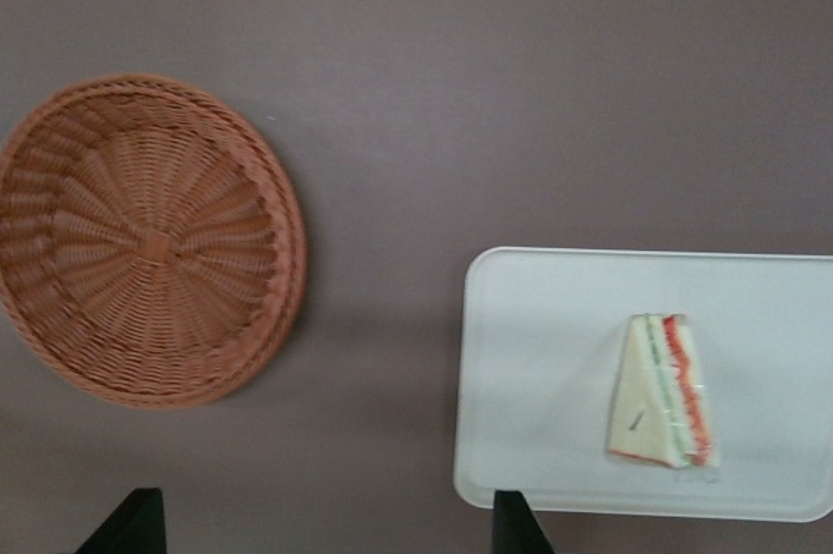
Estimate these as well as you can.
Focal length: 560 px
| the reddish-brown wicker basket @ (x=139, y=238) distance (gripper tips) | 44.1 centimetres. |
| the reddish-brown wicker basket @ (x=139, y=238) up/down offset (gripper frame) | 6.4 centimetres up. |
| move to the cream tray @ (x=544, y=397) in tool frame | 18.2 centimetres right, then 9.1 centimetres down, then 37.7 centimetres forward. |
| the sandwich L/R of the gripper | Right. |
